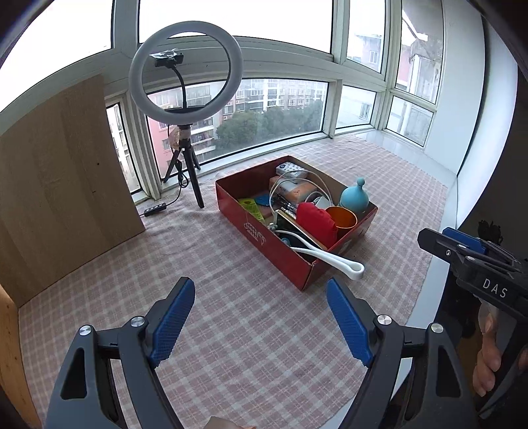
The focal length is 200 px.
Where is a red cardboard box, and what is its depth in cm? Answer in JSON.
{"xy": [250, 182], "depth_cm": 53.5}
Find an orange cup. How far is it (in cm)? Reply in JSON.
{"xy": [345, 219], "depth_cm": 41.0}
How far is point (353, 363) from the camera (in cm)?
25.4
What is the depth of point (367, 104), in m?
1.154
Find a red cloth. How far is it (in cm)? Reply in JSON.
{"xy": [312, 218], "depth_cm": 36.5}
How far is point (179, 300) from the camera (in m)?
0.093
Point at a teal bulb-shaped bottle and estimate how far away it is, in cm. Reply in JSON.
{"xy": [354, 198], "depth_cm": 39.1}
